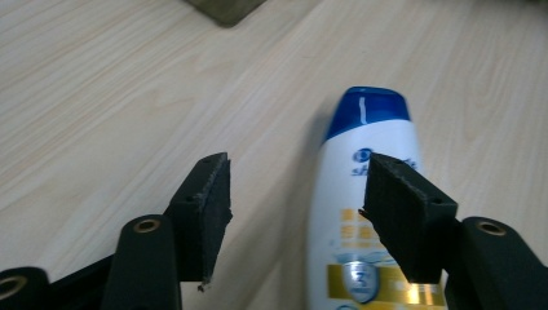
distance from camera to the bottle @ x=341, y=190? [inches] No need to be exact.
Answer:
5 in.
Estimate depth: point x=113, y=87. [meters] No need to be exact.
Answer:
0.17 m.
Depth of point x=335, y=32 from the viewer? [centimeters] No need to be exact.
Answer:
23 cm.
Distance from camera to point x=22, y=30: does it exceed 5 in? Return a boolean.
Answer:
True
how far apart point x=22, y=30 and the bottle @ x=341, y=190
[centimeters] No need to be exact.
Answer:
22 cm.
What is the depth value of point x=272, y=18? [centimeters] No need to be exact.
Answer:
22 cm.
